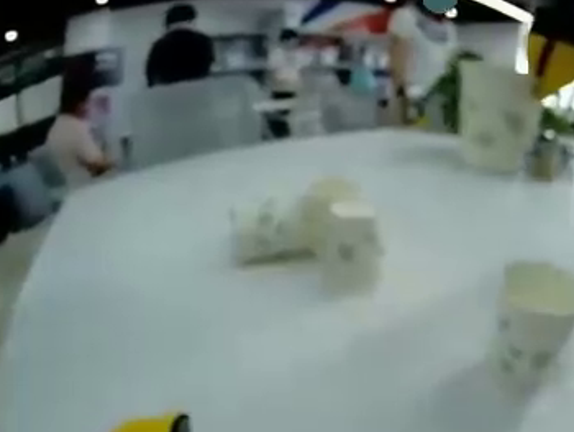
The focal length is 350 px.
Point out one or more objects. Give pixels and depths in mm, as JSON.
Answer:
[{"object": "white table", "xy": [230, 406], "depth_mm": 230}, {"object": "paper cup", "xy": [537, 322], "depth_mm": 171}, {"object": "lifted cup", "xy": [496, 115], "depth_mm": 203}]

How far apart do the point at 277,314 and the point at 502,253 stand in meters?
0.30

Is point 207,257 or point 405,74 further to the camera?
point 405,74

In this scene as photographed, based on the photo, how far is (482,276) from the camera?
345 mm

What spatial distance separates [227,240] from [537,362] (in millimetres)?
413

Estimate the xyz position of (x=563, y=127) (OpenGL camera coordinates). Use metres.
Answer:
(0.676, 0.261, -0.669)

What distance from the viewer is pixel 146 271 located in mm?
437

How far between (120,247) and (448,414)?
510mm

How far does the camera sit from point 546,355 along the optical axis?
0.18 m

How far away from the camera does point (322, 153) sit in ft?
3.21

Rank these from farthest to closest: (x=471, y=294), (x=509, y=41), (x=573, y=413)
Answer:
(x=509, y=41) → (x=471, y=294) → (x=573, y=413)

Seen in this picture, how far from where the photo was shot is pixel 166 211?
648 mm

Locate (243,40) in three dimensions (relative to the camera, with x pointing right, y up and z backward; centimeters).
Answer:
(-78.5, 259.8, -474.9)

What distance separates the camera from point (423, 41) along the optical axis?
4.787 feet

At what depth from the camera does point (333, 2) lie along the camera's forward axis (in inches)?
195.17

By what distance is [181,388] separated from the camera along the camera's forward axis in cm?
25.0

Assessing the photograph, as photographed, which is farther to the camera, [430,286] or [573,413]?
[430,286]

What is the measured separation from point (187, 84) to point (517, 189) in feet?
3.35
